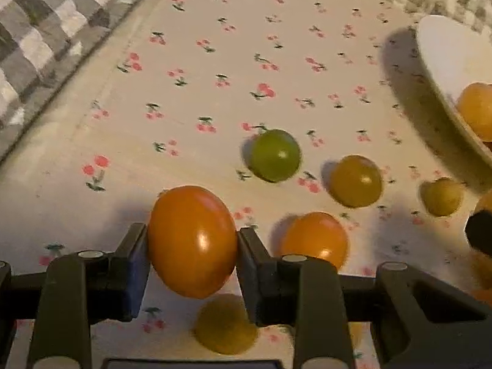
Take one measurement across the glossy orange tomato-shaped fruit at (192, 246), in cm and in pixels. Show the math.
Actual span ≈ 3.6 cm
Edges: (192, 186), (192, 297)
Span in pixels = 297 - 186 = 111 px
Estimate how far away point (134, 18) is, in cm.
28.9
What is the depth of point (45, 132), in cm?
21.2
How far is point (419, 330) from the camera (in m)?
0.066
